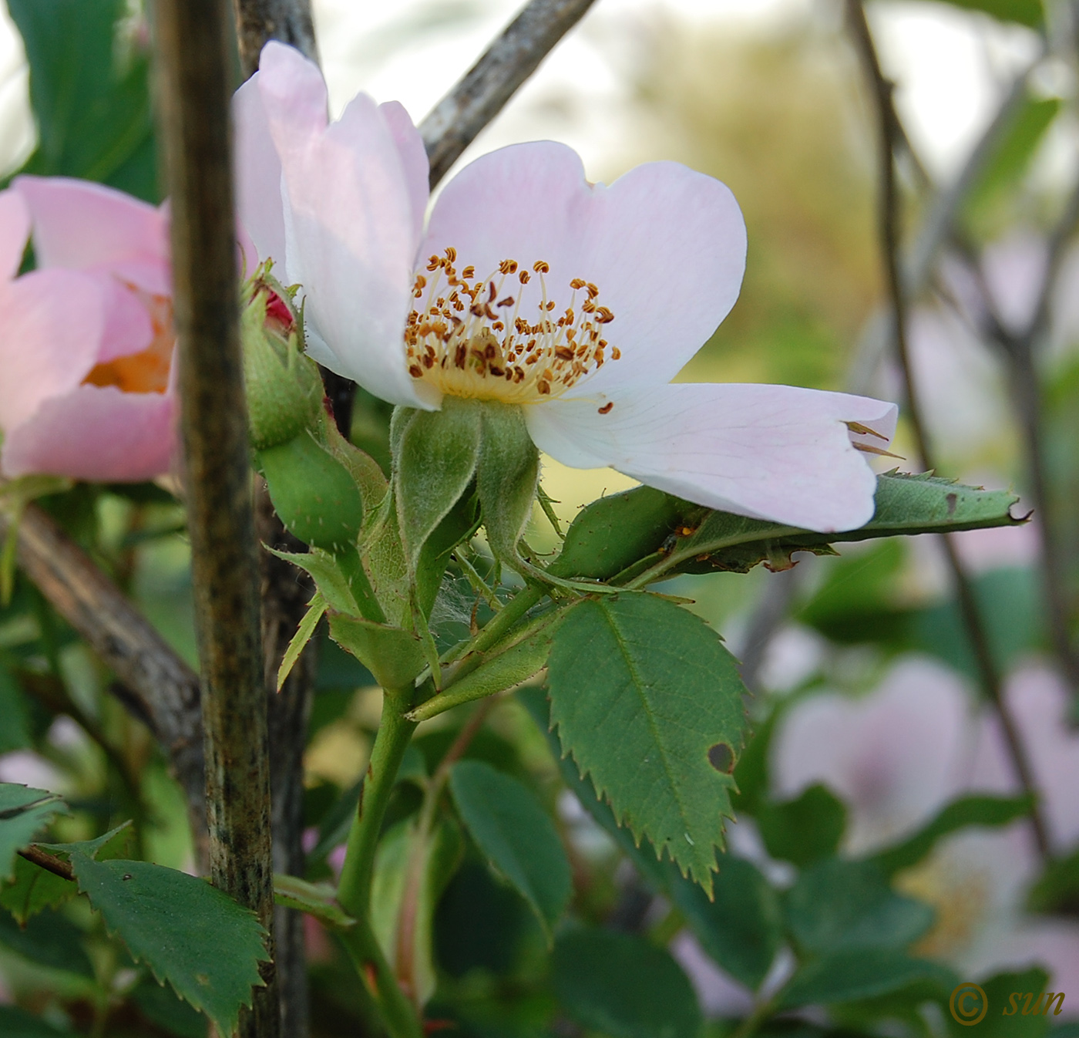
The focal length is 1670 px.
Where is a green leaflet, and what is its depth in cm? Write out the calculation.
Location: (785, 540)
Edges: (633, 579), (1016, 495)
Span in the image = sqrt((1016 - 633)**2 + (579 - 495)**2) = 392 px
Actual span ~ 2.8 cm
Depth = focal length * actual span / span in the image = 1670 * 2.8 / 392 = 11.9 cm
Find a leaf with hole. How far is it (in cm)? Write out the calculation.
Location: (652, 720)
Edges: (606, 600), (710, 891)
Span in the image = sqrt((710 - 606)**2 + (891 - 600)**2) = 309 px
Actual span ~ 2.2 cm
Depth = focal length * actual span / span in the image = 1670 * 2.2 / 309 = 11.9 cm
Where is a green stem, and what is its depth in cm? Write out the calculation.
Location: (374, 803)
Edges: (348, 914), (401, 689)
Span in the image = sqrt((401 - 348)**2 + (914 - 689)**2) = 231 px
Actual span ~ 1.8 cm
Depth = focal length * actual span / span in the image = 1670 * 1.8 / 231 = 13.0 cm
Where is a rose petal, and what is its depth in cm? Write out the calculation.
Location: (730, 446)
Edges: (526, 420), (872, 472)
Span in the image = sqrt((872 - 526)**2 + (472 - 420)**2) = 350 px
Actual span ~ 2.5 cm
Depth = focal length * actual span / span in the image = 1670 * 2.5 / 350 = 11.9 cm
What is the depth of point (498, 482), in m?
0.12
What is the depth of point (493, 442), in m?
0.12
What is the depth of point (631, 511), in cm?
12.0
